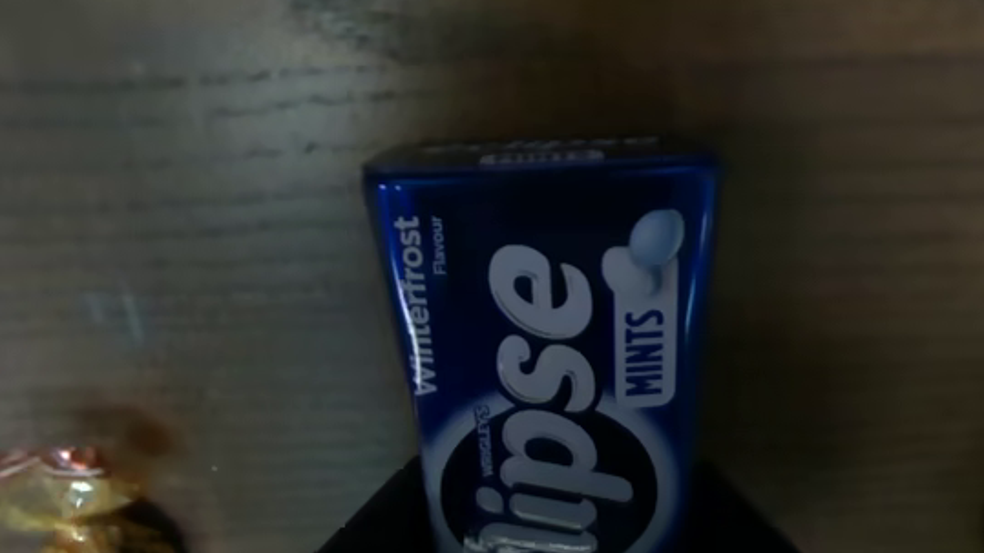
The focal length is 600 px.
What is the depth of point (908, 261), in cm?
9.4
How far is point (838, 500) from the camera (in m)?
0.108
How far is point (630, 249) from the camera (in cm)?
6.6
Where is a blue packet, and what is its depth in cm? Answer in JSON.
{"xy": [544, 236], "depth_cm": 6.5}
